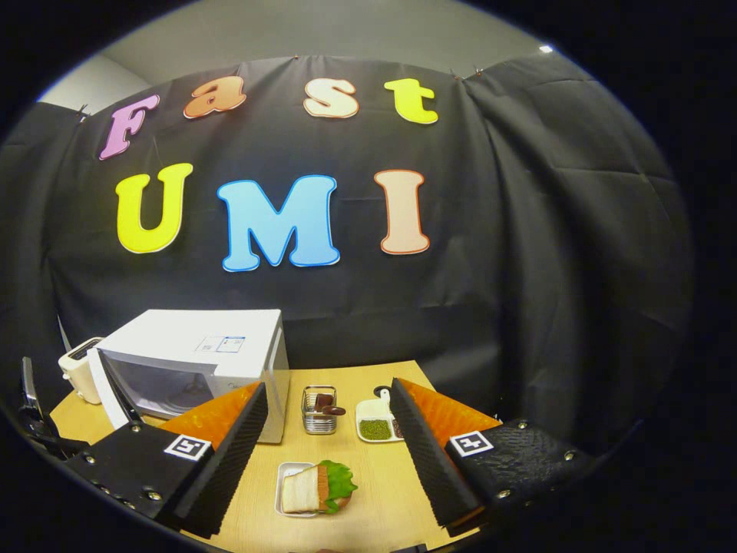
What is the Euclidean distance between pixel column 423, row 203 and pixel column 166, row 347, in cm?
Approx. 79.3 cm
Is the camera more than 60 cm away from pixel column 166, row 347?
No
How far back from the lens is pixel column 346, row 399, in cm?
Approx. 56.2 cm
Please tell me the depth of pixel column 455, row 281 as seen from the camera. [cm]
Approx. 77.0 cm
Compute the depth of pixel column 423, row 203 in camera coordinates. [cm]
Approx. 72.1 cm
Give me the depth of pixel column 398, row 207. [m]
Approx. 0.705 m
